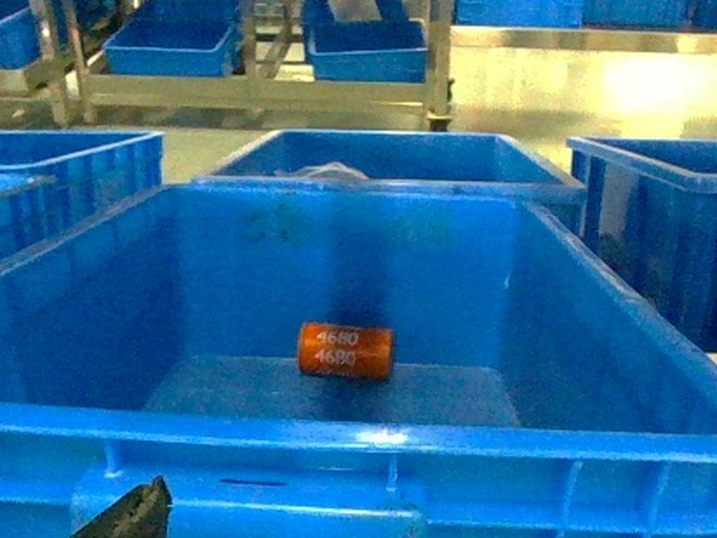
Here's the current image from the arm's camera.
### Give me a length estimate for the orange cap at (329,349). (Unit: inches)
3.2

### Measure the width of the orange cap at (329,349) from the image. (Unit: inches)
1.6

